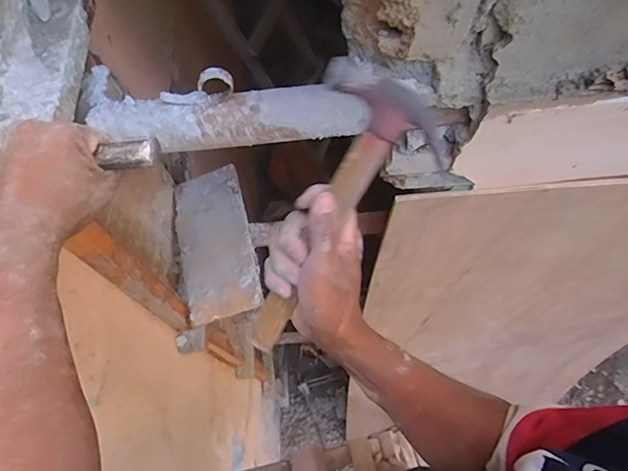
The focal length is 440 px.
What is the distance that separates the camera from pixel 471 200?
0.802 meters

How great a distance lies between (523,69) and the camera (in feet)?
1.654

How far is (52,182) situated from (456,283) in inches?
43.07

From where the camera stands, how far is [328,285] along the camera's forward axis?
367 mm

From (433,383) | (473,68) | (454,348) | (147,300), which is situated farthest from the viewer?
(454,348)

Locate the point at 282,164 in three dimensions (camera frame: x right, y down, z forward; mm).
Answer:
(-211, -480, 2890)

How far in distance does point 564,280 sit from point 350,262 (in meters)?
1.191

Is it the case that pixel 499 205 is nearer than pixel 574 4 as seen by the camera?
No

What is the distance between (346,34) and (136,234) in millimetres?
604

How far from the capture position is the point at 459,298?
1.336 meters

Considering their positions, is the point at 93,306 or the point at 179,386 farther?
the point at 179,386

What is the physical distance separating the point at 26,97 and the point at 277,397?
2448mm

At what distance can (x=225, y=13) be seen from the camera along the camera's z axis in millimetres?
1578

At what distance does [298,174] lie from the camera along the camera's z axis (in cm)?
291.7

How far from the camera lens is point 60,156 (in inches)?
12.69

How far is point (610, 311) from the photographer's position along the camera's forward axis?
1619 millimetres

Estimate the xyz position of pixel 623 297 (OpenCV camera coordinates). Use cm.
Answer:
(106.1, 20.9, 151.7)

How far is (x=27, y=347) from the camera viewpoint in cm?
25.4

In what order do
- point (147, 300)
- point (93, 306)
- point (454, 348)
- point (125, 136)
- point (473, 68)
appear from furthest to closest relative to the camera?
point (454, 348)
point (147, 300)
point (93, 306)
point (125, 136)
point (473, 68)

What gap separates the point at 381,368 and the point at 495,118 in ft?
1.176

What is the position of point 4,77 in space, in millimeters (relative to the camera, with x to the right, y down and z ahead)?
(-375, -193, 518)

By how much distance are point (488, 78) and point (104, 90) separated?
1.759ft

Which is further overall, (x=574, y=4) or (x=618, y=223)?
(x=618, y=223)
